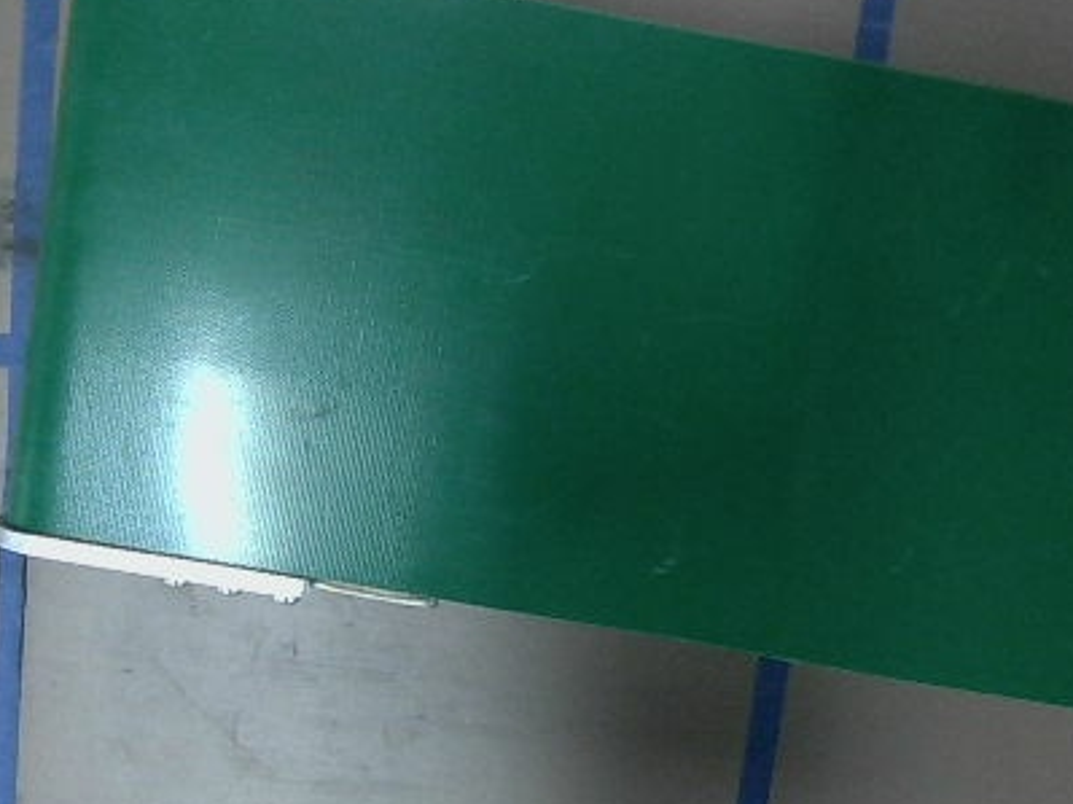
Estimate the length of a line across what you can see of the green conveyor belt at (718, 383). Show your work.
Real size ≈ 14.8 cm
Endpoints: (676, 635), (774, 49)
Size in the image = √((774 − 676)² + (635 − 49)²) = 594 px
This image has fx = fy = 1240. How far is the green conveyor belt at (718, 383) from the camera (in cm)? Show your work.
Distance from the camera = focal length × real size / size in the image = 1240 × 14.8 / 594 = 30.9 cm
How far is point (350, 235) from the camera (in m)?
0.307
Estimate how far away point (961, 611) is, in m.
0.324
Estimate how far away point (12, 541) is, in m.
0.316
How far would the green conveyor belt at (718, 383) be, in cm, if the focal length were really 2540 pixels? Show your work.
Distance from the camera = focal length × real size / size in the image = 2540 × 14.8 / 594 = 63.3 cm
